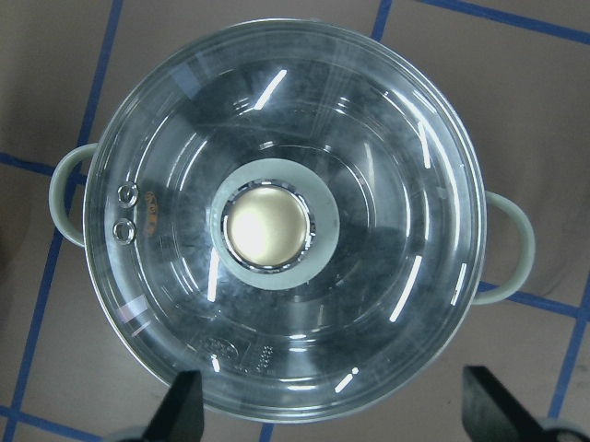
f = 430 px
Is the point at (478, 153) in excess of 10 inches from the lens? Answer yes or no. Yes.
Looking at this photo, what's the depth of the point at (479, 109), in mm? 381 millimeters.
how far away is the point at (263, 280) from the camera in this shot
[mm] 216 millimeters or so.
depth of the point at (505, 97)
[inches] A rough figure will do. About 15 inches from the camera.
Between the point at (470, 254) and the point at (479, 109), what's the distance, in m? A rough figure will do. About 0.18 meters apart.
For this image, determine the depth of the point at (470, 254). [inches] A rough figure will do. 10 inches.
